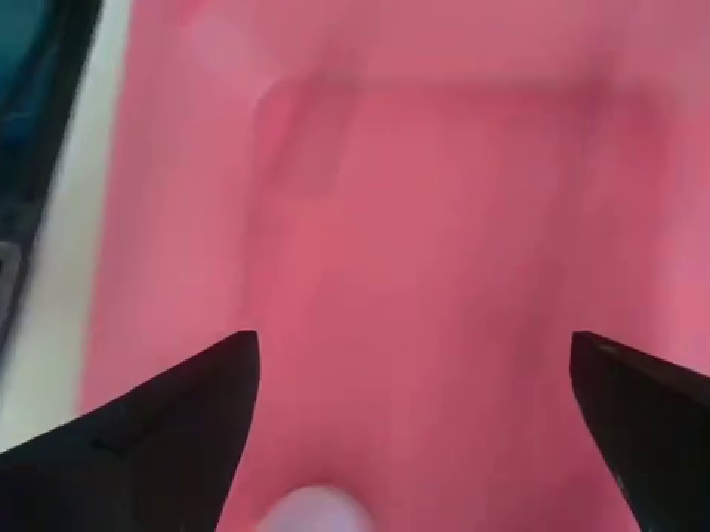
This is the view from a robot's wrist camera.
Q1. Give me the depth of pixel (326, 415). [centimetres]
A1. 18.7

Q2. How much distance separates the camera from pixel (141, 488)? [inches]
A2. 2.5

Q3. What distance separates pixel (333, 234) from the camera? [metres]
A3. 0.193

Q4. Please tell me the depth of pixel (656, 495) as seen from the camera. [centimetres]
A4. 7.7

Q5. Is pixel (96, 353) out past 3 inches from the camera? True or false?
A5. true

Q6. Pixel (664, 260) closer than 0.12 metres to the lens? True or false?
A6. false

